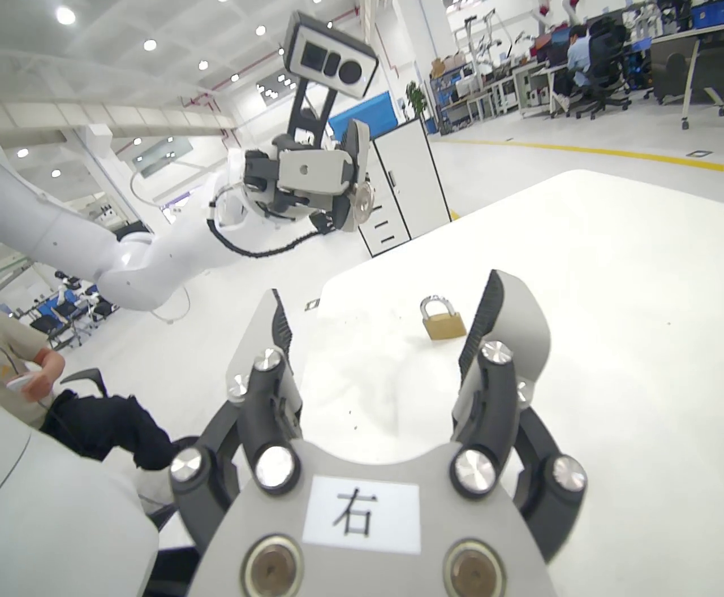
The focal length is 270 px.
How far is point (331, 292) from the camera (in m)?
0.609
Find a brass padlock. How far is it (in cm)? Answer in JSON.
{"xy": [443, 326], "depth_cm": 31.9}
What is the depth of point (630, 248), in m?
0.302
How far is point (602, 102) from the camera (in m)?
3.046
